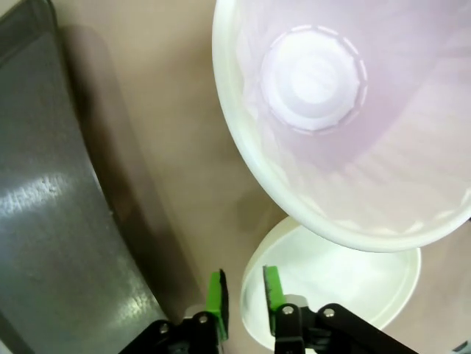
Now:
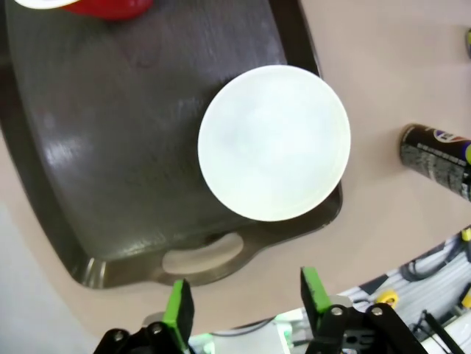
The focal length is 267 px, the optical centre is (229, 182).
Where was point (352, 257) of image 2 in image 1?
out of view
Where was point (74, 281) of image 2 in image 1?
out of view
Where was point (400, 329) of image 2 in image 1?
on the gripper
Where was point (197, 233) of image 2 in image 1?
out of view
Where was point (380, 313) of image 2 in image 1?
on the gripper
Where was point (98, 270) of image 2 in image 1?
out of view
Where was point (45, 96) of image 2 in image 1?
out of view
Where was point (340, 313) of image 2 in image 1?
on the gripper
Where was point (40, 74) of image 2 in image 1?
out of view
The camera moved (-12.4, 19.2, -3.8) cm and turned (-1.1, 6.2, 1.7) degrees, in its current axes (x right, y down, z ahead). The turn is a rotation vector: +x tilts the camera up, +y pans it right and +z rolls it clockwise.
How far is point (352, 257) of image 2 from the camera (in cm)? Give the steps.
In image 1: out of view, so can't triangulate
Depth by eye ≈ 33.6 cm
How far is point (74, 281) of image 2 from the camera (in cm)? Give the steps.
In image 1: out of view, so can't triangulate
Depth by eye ≈ 26.3 cm
